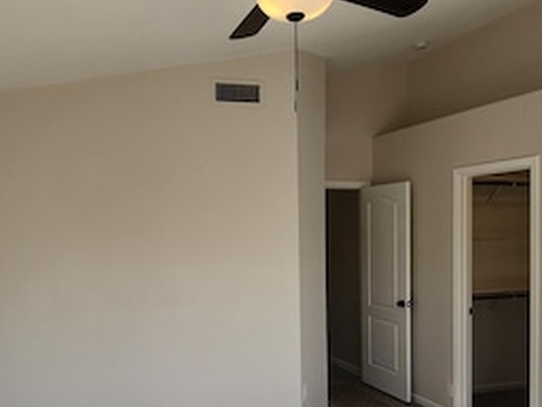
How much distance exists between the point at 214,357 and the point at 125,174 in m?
1.45

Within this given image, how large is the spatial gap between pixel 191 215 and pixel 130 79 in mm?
1030

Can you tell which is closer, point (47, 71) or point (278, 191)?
point (47, 71)

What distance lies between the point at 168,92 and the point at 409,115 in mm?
2750

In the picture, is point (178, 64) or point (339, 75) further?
point (339, 75)

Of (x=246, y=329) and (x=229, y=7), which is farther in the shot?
(x=246, y=329)

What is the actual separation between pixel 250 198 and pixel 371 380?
2.60 metres

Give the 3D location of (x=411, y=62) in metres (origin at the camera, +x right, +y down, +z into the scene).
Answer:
(1.33, -1.36, 5.92)

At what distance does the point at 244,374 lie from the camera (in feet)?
13.8

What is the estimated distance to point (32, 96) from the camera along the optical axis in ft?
12.3

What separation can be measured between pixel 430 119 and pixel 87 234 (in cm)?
334

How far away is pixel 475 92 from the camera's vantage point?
5128 mm

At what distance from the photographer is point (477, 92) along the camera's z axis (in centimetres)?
511

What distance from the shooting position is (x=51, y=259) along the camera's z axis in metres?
3.75

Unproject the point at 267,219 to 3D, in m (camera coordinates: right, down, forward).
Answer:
(-0.05, 0.13, 4.31)

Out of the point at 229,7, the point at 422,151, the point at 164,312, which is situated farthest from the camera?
the point at 422,151

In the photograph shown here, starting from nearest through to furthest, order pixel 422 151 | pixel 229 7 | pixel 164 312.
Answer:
1. pixel 229 7
2. pixel 164 312
3. pixel 422 151

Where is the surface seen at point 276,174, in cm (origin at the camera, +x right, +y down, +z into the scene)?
(1, -20, 435)

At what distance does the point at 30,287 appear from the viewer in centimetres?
369

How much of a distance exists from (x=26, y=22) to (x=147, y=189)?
5.06ft

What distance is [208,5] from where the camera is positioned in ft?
9.99

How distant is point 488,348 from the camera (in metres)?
5.80

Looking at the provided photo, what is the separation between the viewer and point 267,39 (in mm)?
4057
